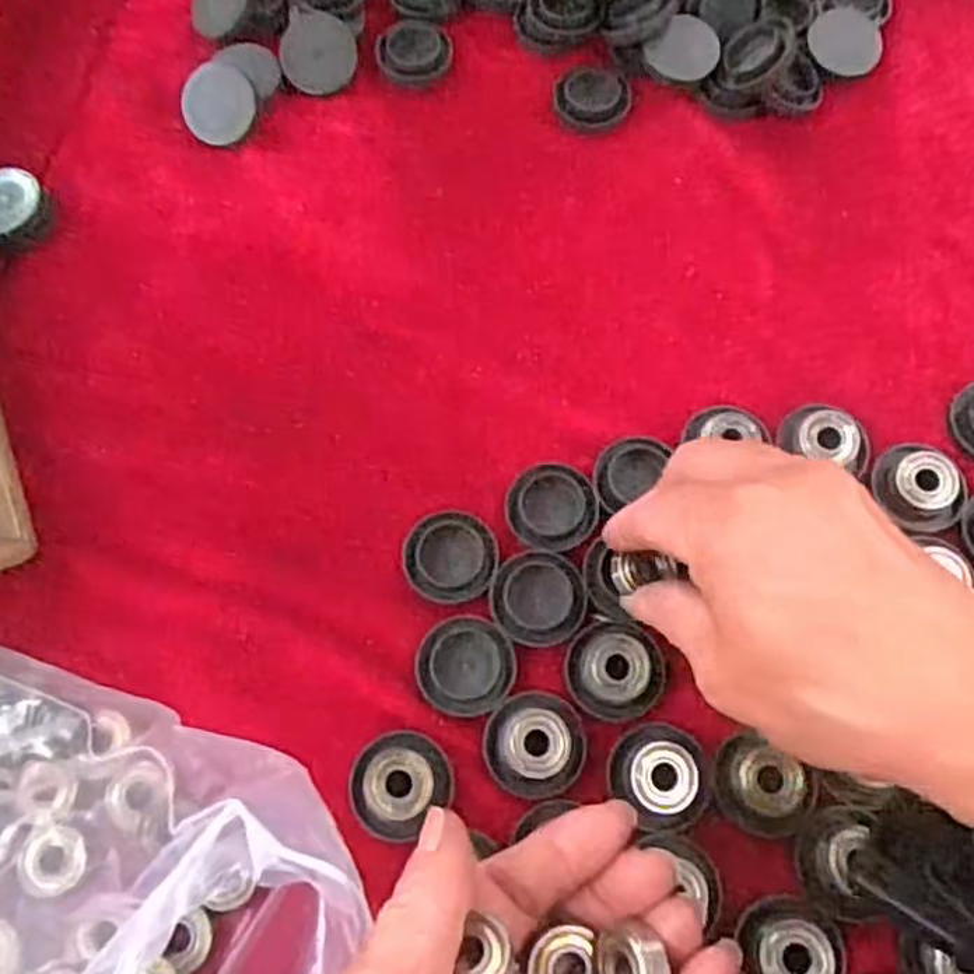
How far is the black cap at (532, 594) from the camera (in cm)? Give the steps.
Opposite edges: (488, 600), (587, 600)
Actual span: about 3.4 cm
Span in pixels = 587 - 488 = 99 px
Focal length: about 890 px
Distance = focal length * actual span / span in pixels = 890 * 3.4 / 99 = 30.6 cm
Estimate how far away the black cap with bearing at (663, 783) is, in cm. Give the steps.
Opposite edges: (656, 723), (656, 831)
Actual span: about 3.5 cm
Span in pixels = 831 - 723 = 108 px
Distance = focal length * actual span / span in pixels = 890 * 3.5 / 108 = 28.8 cm
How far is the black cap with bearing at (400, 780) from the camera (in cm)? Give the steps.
Opposite edges: (402, 730), (402, 843)
Actual span: about 3.6 cm
Span in pixels = 843 - 730 = 113 px
Distance = focal length * actual span / span in pixels = 890 * 3.6 / 113 = 28.4 cm
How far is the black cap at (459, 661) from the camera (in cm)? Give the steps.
Opposite edges: (414, 668), (517, 667)
Actual span: about 3.5 cm
Span in pixels = sqrt((517 - 414)^2 + (668 - 667)^2) = 103 px
Distance = focal length * actual span / span in pixels = 890 * 3.5 / 103 = 30.2 cm
